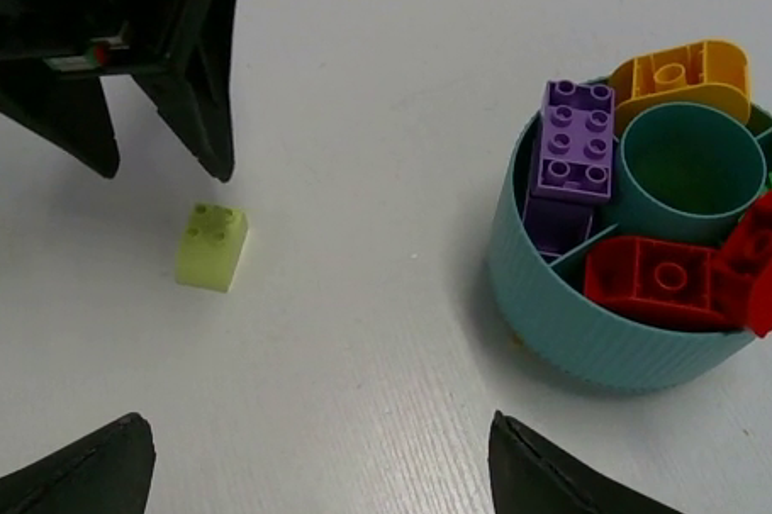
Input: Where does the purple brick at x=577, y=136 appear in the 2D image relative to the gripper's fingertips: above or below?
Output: The purple brick at x=577, y=136 appears above the gripper's fingertips in the 2D image.
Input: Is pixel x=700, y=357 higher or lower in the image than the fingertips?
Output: In the image, pixel x=700, y=357 appears higher than the fingertips.
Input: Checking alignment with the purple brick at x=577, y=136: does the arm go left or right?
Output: Should be right.
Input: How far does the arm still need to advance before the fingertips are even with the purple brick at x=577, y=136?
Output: Around 186 millimeters to go.
